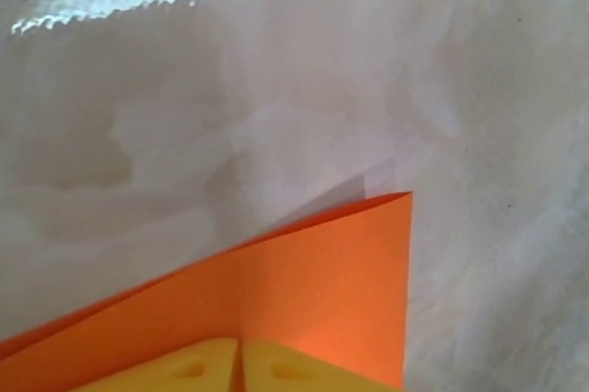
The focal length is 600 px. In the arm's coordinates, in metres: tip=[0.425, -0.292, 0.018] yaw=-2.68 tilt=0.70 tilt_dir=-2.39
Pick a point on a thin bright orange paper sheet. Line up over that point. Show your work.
Thin bright orange paper sheet: pixel (315, 287)
Spot straight below the gripper: (235, 365)
Error right in the picture ≈ 0.015 m
Error up in the picture ≈ 0.009 m
Picture right, in the arm's axes = (cos(yaw), sin(yaw)) = (cos(-2.68), sin(-2.68)) = (-0.895, -0.445)
Picture up, in the arm's axes = (-sin(yaw), cos(yaw)) = (0.445, -0.895)
Move = error right × picture right + error up × picture up = 0.015 × (-0.895, -0.445) + 0.009 × (0.445, -0.895) = (-0.009, -0.015) m
Goal = tip + move = (0.425, -0.292) + (-0.009, -0.015) = (0.416, -0.307) m
Distance to move = √((-0.009)² + (-0.015)²) = 0.017 m
Already lined up (within 0.02 m)? 0.017 < 0.02, so yes
